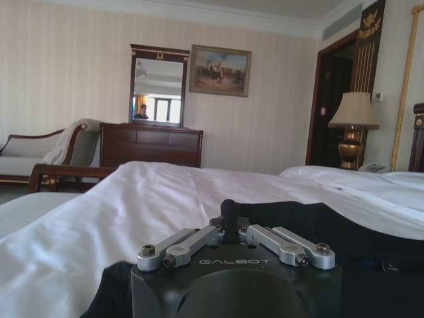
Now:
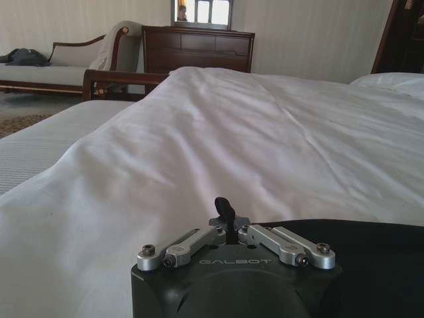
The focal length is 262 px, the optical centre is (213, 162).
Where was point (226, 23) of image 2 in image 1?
[178, 121]
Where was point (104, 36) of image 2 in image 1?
[62, 130]
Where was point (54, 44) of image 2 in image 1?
[10, 136]
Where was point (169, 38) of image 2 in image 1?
[125, 133]
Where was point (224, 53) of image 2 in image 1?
[176, 147]
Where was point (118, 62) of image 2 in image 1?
[73, 154]
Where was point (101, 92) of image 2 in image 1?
[52, 182]
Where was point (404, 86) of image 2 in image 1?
[316, 177]
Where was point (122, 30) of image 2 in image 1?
[80, 126]
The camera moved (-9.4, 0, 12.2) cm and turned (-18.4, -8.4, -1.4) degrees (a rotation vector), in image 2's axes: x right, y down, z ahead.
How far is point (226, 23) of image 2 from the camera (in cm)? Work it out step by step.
Match in image 1: (178, 121)
Lens distortion: small
With the camera's turn undone = (178, 121) rotated by (18.4, 8.4, 1.4) degrees = (217, 27)
Disparity in x = 217 − 226 = -9 px, too small to triangulate
Estimated depth ≈ 302.5 cm
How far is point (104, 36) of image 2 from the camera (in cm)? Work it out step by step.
Match in image 1: (62, 130)
Lens distortion: small
With the camera's turn undone = (62, 130) rotated by (18.4, 8.4, 1.4) degrees = (100, 40)
Disparity in x = 100 − 104 = -4 px, too small to triangulate
Estimated depth ≈ 312.8 cm
